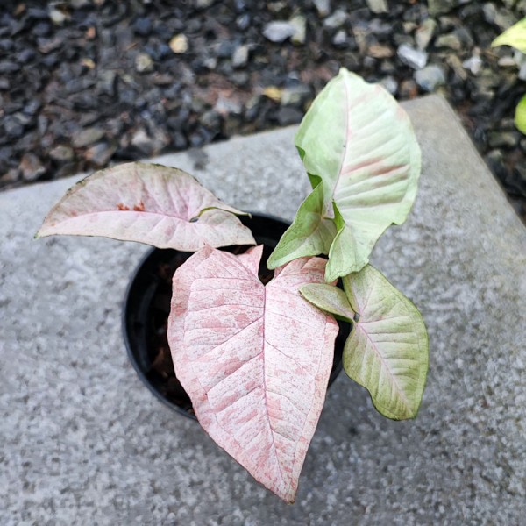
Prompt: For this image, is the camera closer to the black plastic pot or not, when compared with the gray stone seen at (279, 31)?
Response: Yes

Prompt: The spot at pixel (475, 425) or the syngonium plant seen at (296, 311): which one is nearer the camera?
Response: The syngonium plant seen at (296, 311)

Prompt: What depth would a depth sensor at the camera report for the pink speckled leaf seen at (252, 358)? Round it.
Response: 34 cm

